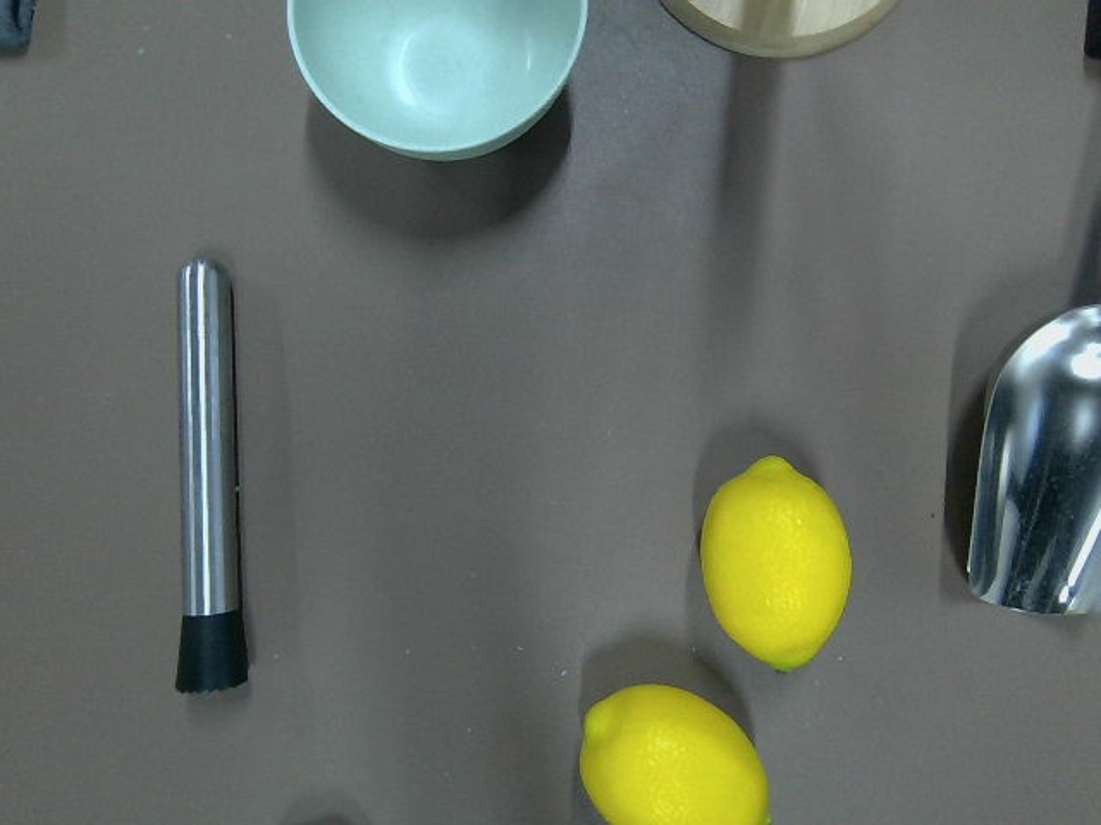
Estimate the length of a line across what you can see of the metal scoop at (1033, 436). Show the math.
True size ≈ 13.1 cm
Edges: (1033, 334), (1033, 611)
Size in pixels = 611 - 334 = 277 px
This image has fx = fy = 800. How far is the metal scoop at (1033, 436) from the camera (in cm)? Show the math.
Depth = focal length × true size / size in pixels = 800 × 13.1 / 277 = 37.8 cm
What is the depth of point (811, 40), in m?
0.398
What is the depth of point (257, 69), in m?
0.413
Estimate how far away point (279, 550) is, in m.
0.397
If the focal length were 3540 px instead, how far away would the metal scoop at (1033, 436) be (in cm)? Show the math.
Depth = focal length × true size / size in pixels = 3540 × 13.1 / 277 = 167.4 cm
